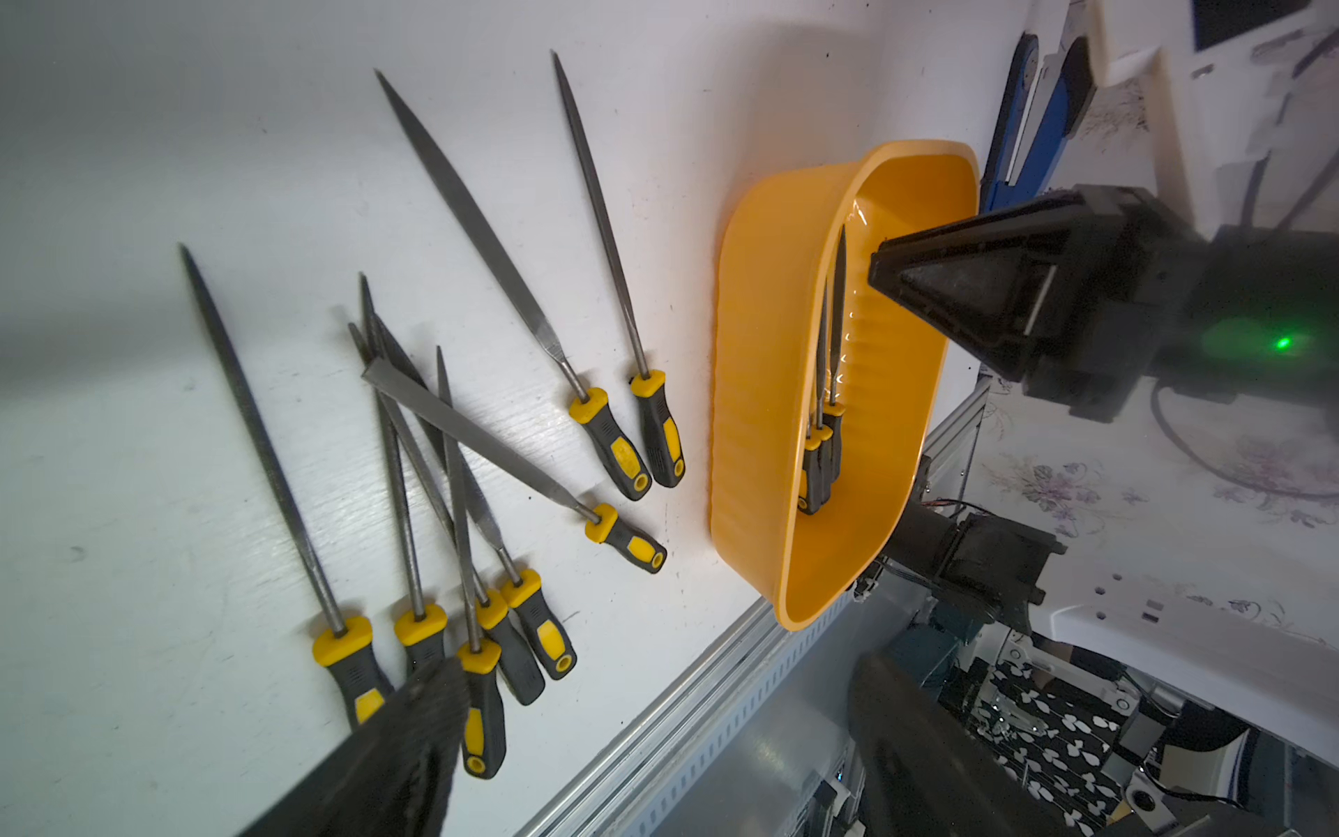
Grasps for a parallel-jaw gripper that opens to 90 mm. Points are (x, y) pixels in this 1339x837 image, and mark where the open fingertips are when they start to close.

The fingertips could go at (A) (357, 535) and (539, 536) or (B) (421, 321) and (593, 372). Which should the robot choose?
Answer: A

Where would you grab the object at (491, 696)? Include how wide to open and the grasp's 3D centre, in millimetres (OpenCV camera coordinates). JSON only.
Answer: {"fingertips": [[347, 586], [570, 545]], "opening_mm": 88, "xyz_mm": [-74, 56, 188]}

